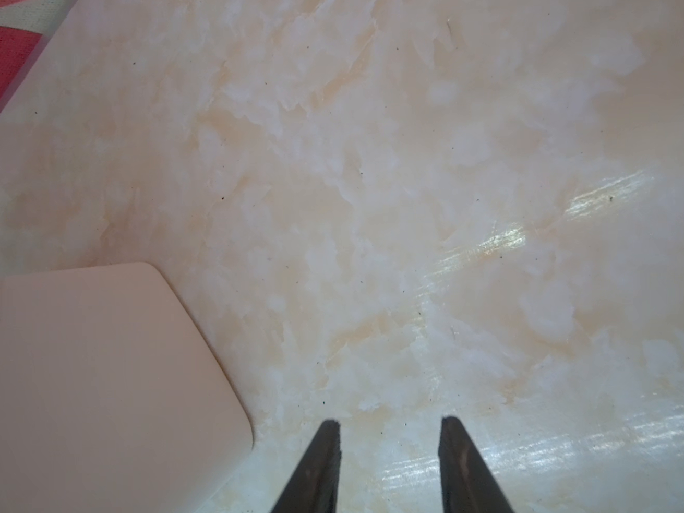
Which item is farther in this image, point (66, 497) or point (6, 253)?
point (6, 253)

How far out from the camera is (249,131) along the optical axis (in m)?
0.257

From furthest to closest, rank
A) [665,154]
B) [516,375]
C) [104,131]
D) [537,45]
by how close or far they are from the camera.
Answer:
[104,131], [516,375], [537,45], [665,154]

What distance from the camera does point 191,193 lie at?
0.962 ft

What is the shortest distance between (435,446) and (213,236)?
213 mm

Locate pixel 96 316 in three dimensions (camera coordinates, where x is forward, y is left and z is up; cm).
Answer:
(26.5, 16.6, -3.8)

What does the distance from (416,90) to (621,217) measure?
0.404ft

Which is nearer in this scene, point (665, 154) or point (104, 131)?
point (665, 154)

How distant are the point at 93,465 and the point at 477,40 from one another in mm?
296

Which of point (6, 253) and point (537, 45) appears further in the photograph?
point (6, 253)

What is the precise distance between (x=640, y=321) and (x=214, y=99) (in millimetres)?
298

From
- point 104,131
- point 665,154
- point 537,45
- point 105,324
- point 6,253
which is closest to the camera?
point 665,154

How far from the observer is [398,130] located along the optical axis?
0.202 metres

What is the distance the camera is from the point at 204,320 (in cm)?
30.5

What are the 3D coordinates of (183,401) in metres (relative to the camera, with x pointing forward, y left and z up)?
(0.265, 0.108, -0.094)

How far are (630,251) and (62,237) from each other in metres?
0.482

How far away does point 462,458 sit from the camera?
79 mm

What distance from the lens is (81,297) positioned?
0.266 meters

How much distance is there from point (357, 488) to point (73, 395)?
0.182 metres

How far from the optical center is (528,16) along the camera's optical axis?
161 mm

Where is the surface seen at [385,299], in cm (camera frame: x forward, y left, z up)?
(22.0, -2.9, -2.5)

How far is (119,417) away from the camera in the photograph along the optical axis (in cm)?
23.3

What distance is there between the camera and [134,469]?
0.734 feet
